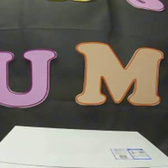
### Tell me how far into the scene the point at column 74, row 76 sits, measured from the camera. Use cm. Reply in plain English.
From the viewpoint of this photo, the point at column 74, row 76 is 68.0cm away.

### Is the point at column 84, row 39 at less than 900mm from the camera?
Yes

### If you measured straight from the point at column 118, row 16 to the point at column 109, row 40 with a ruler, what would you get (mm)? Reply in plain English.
The actual distance between the point at column 118, row 16 and the point at column 109, row 40 is close to 127mm.

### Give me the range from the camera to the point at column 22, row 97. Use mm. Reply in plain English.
From the lens, the point at column 22, row 97 is about 669mm away.

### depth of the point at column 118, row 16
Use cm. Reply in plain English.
The camera sees the point at column 118, row 16 at a depth of 67.3cm.

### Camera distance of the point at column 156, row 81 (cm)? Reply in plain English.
Looking through the camera, the point at column 156, row 81 is about 71.3cm away.

